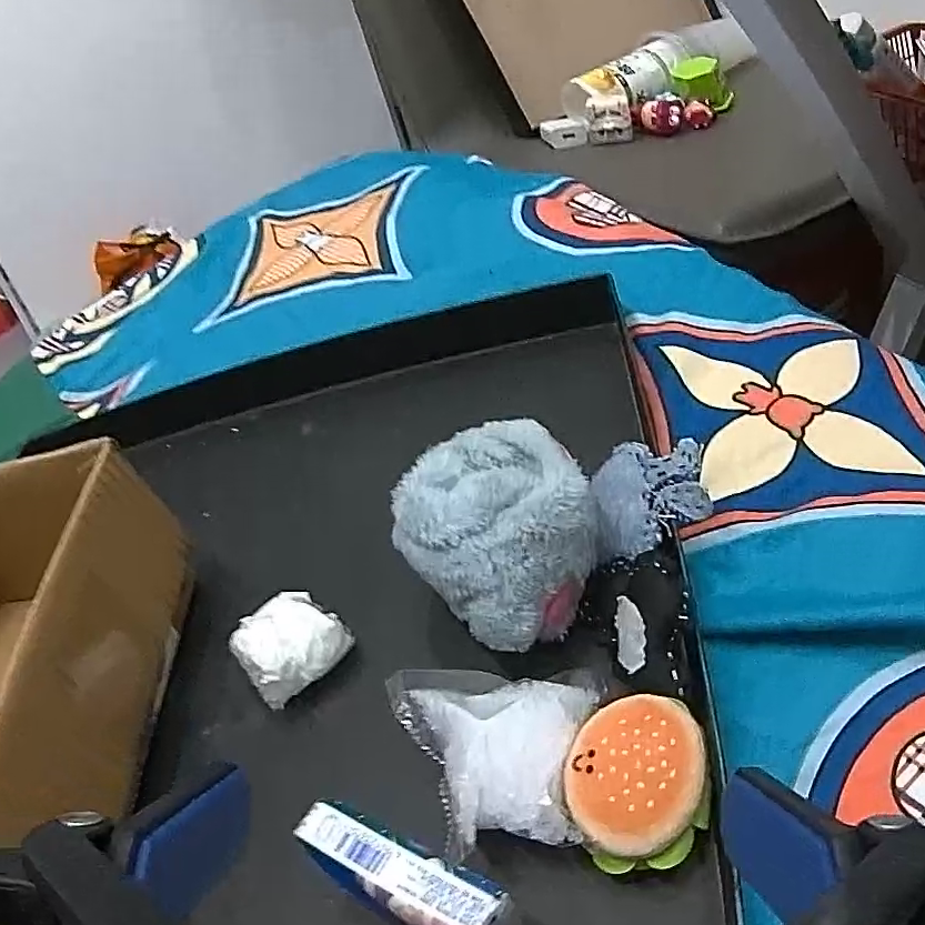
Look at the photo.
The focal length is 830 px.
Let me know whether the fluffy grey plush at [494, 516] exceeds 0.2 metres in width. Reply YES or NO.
NO
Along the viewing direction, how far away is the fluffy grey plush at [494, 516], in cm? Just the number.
30.8
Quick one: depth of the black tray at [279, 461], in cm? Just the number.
46.6
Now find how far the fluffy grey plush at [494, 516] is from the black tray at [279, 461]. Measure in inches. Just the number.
8.1
